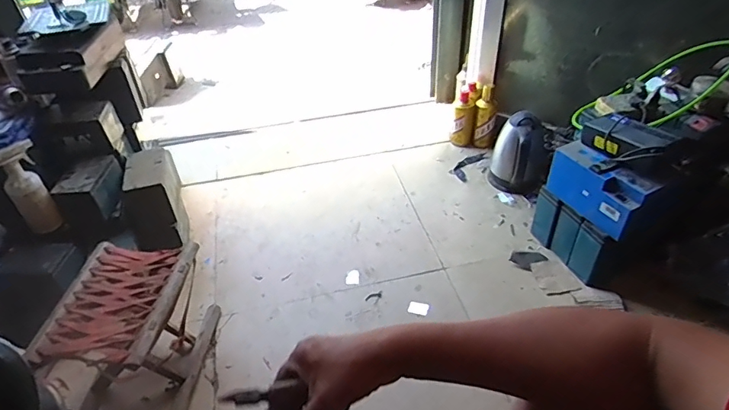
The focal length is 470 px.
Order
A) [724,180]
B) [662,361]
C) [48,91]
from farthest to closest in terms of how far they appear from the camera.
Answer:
[48,91], [724,180], [662,361]

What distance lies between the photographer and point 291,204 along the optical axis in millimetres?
1464

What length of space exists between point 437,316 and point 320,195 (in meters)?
0.558

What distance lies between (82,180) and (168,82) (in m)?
1.217

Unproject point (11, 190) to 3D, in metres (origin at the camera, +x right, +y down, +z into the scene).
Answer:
(-0.779, -0.031, 1.046)

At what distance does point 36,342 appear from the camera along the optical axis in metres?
0.856

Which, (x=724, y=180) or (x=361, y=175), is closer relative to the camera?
(x=724, y=180)

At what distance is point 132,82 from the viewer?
1295mm

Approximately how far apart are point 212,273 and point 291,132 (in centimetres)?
67.7

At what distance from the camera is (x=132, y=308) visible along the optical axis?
0.919 meters

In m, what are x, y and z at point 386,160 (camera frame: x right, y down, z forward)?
(0.076, -0.151, 1.602)

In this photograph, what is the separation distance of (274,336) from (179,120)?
1.347 meters

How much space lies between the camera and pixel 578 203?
1110 millimetres

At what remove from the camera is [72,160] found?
1.182 metres

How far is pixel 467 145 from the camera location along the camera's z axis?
163.1cm

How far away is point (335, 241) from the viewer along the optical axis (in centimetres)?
134.4

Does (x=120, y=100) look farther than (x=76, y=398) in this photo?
Yes

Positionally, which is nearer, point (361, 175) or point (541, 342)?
point (541, 342)

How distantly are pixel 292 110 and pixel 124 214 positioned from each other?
120.3 centimetres

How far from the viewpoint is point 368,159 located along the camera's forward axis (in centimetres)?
162.6

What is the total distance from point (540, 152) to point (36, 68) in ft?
4.336

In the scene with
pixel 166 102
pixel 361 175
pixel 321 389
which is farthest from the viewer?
pixel 166 102

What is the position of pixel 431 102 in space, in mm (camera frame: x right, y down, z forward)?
(267, -410, 1895)
